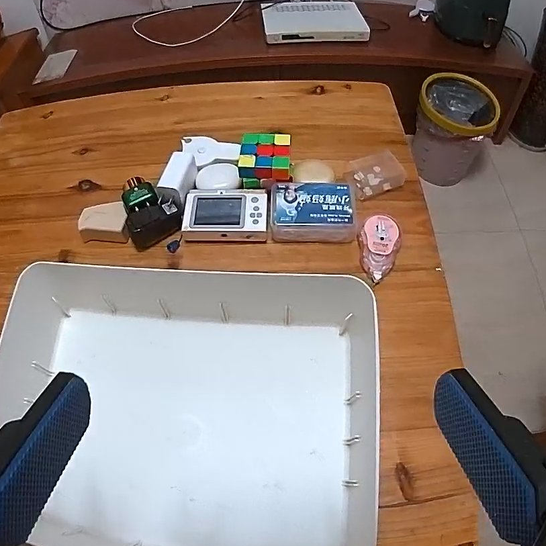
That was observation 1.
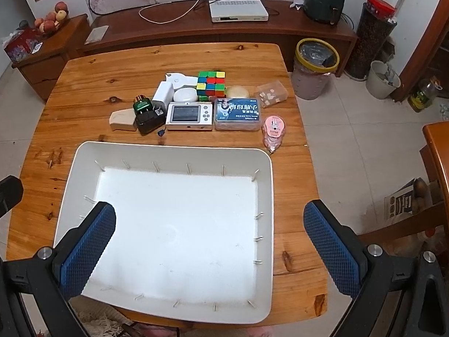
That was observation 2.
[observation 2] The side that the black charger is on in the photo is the left.
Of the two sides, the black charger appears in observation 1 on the left.
